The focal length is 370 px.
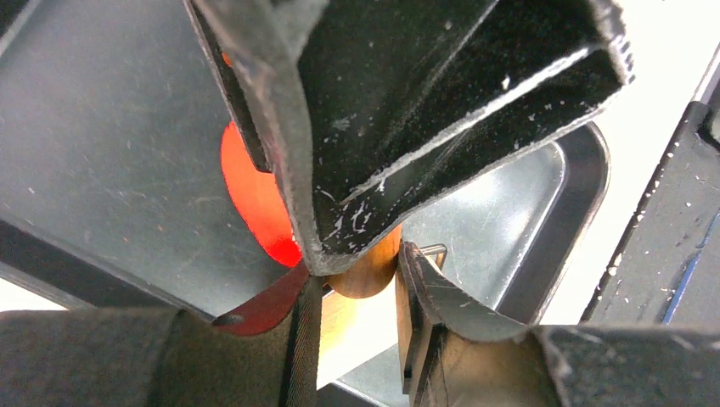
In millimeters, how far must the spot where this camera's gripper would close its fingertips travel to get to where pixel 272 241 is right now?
80

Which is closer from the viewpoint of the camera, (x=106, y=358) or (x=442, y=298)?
(x=106, y=358)

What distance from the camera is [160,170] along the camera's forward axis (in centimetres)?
19.6

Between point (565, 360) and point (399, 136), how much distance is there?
0.142 ft

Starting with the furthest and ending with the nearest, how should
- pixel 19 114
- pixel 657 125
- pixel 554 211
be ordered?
1. pixel 657 125
2. pixel 554 211
3. pixel 19 114

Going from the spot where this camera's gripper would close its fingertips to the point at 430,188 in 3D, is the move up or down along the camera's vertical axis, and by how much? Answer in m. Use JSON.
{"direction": "up", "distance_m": 0.023}

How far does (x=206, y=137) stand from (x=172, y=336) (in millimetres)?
189

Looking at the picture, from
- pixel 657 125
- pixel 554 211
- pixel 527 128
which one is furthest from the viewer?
pixel 657 125

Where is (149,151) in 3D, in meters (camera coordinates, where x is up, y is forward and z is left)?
(0.028, 0.195, 0.116)

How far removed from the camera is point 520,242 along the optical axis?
0.823 feet

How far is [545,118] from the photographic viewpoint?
6.7cm

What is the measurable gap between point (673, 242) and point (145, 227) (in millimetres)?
366

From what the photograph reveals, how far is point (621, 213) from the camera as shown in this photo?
27.1cm

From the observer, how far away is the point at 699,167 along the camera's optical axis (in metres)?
0.283

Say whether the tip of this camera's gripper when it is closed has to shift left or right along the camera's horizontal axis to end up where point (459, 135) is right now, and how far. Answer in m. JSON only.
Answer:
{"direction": "right", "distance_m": 0.019}

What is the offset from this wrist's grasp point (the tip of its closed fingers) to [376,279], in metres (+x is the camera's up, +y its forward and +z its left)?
(-0.006, -0.025, -0.004)

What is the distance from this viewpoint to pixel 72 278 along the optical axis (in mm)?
178

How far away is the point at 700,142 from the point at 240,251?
0.349 metres

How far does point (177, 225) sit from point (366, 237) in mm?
152

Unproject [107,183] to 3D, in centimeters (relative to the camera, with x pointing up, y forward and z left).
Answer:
(1.1, 19.1, 13.6)

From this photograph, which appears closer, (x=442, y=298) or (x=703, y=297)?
(x=442, y=298)

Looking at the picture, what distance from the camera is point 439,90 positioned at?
6.0 cm

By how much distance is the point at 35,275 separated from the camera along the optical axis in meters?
0.167

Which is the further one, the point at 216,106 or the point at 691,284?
the point at 691,284

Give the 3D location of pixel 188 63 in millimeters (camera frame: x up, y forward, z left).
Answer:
(76, 198, 96)

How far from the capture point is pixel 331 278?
0.122 metres
